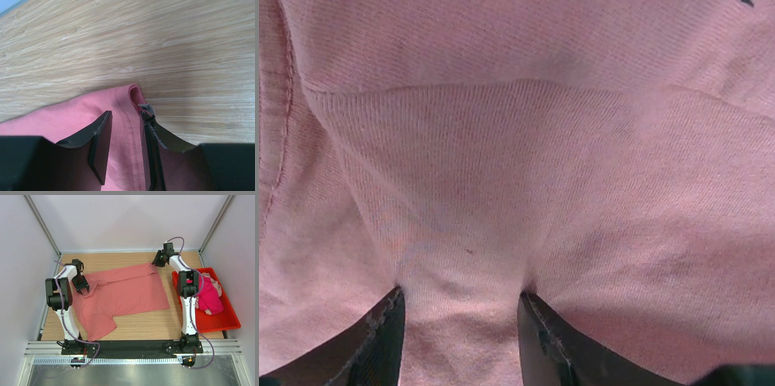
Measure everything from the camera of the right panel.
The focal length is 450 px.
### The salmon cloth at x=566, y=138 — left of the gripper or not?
no

